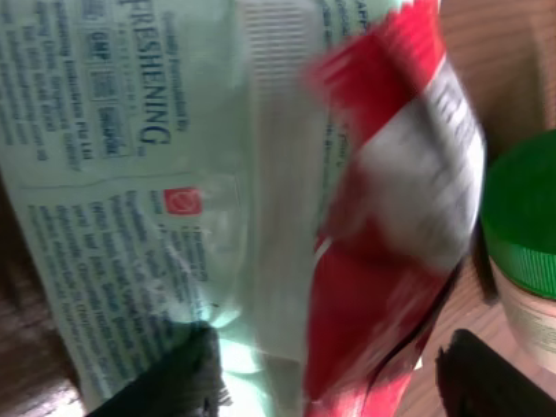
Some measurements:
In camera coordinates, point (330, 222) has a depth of 97 mm.
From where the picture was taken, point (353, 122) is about 91 mm away.
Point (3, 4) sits 69 mm from the camera.
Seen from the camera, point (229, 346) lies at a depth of 102 mm.
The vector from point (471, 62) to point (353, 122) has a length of 79 mm.
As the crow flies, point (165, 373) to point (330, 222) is 44 mm.
